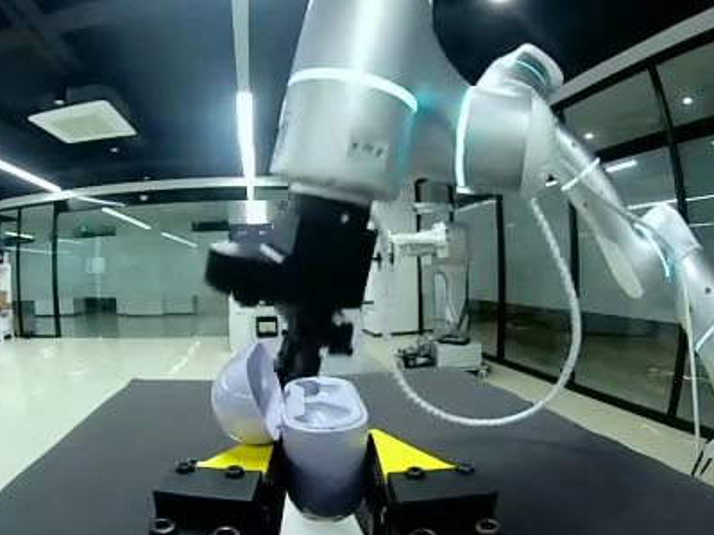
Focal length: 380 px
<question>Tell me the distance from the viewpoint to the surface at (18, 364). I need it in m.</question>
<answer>2.69 m</answer>
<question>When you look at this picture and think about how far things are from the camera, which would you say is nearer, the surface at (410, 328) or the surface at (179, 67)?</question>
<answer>The surface at (179, 67)</answer>
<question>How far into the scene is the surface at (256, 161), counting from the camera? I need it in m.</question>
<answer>4.90 m</answer>
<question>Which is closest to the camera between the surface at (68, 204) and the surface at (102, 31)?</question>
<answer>The surface at (102, 31)</answer>
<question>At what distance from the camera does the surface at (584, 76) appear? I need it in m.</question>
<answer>2.12 m</answer>
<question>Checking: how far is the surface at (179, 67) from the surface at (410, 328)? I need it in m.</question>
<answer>4.11 m</answer>
